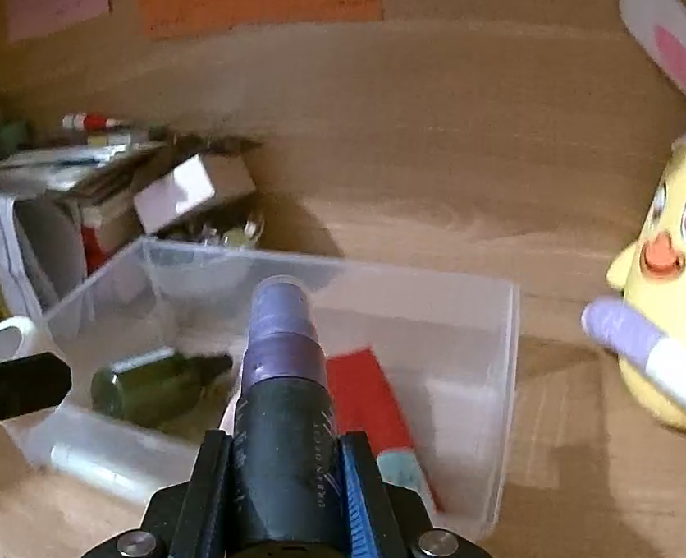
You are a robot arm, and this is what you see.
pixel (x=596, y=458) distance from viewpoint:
25.4 cm
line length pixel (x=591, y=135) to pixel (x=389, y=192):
16.5 cm
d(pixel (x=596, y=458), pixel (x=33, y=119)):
59.2 cm
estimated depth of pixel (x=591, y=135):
32.4 cm
